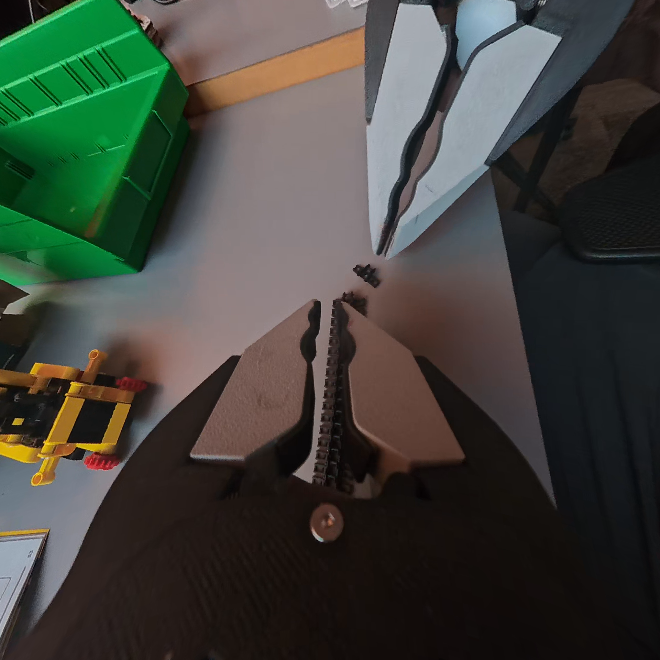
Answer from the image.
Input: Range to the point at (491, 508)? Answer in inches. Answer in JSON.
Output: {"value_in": 2.2}
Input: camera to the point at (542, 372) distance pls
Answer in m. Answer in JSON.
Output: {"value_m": 0.227}
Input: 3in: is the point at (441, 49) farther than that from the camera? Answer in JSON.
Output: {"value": true}
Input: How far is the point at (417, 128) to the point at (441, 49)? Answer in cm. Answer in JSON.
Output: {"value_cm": 2.6}
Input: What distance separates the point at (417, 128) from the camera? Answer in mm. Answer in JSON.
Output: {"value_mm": 126}
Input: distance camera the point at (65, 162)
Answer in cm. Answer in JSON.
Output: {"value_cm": 35.8}
